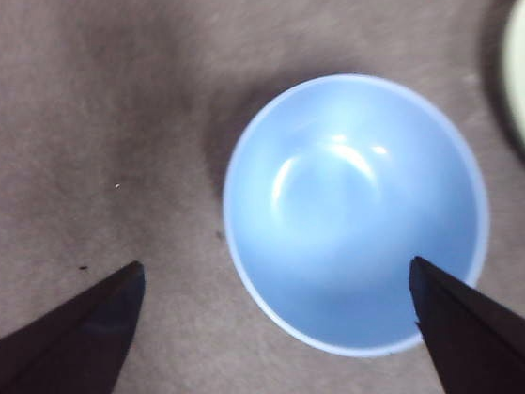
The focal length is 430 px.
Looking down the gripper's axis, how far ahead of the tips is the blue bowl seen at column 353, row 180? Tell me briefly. 5.4 inches in the pointing direction.
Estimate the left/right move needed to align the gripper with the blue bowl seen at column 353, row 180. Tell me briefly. About 1.8 inches to the right, I think.
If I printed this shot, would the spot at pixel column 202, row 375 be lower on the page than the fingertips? Yes.
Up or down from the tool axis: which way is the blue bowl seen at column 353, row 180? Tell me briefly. Move down.
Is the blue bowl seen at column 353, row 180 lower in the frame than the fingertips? No.
